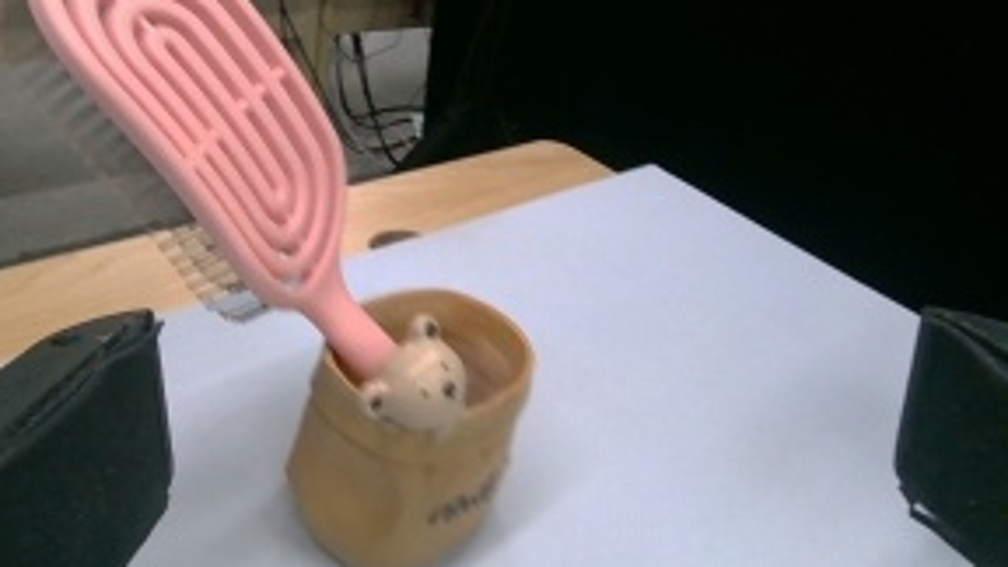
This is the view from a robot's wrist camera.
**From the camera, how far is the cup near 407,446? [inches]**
9.4 in.

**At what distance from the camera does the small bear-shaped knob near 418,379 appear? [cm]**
22.0 cm.

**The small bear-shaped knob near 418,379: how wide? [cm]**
2.7 cm.

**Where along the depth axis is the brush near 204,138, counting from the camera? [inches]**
8.0 in.

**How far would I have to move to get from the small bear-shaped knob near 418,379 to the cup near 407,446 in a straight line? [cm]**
2.9 cm.

